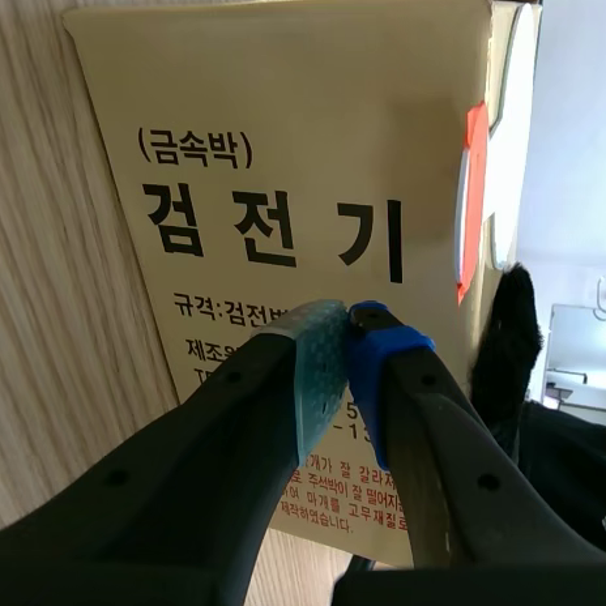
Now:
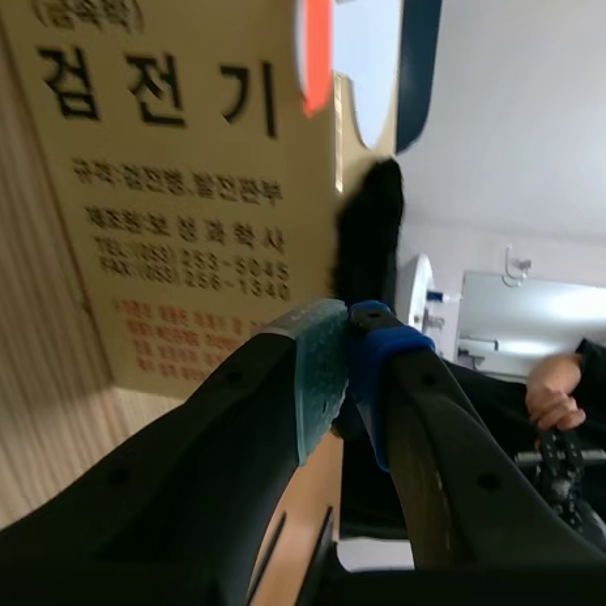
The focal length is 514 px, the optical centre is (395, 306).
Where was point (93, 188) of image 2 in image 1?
[193, 320]
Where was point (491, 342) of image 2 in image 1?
[580, 375]
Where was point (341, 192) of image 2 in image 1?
[476, 340]
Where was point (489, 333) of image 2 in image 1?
[577, 366]
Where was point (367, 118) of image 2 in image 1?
[502, 237]
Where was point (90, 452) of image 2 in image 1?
hidden
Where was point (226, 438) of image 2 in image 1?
on the gripper
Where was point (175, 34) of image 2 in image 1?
[287, 169]
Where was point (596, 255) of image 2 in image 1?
out of view
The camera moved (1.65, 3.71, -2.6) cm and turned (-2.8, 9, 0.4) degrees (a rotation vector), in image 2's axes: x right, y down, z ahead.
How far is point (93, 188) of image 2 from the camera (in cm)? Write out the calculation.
Same point in image 1: (193, 320)
Lens distortion: small
Corrected for the turn = (193, 320) rotated by (2.8, -9, -0.4) degrees = (93, 297)
Disparity in y = 297 - 188 = 109 px
Pixels from centre = 297 - 306 = -9 px
Depth = (focal length * move down - pixels from centre * move ahead) / disparity = (514 * 3.71 - (-9) * (-2.6)) / 109 = (1906.94 - 23.4) / 109 = 1883.54 / 109 = 17.3 cm
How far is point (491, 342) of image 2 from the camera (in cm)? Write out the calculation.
Same point in image 1: (580, 375)
Lens distortion: small
Corrected for the turn = (580, 375) rotated by (2.8, -9, -0.4) degrees = (493, 346)
Disparity in y = 346 - 342 = 4 px, too small to triangulate
Depth by eye ~ 296.8 cm
